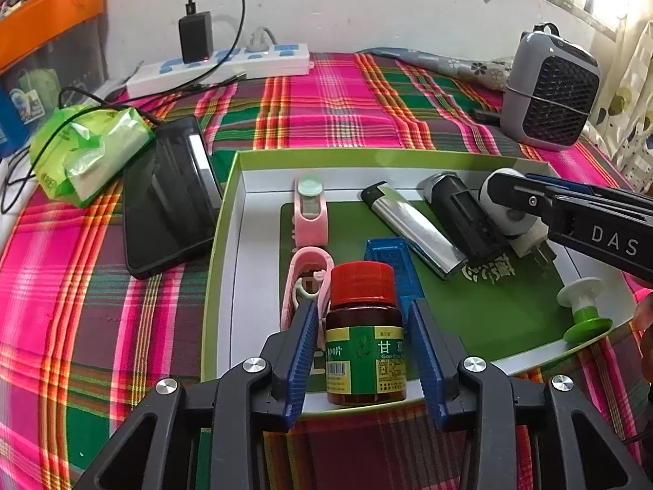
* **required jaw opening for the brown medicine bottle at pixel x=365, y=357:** 29 millimeters
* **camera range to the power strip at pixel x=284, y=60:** 320 millimeters
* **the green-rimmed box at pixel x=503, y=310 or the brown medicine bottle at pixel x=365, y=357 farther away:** the green-rimmed box
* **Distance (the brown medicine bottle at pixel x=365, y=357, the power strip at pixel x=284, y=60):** 350 millimeters
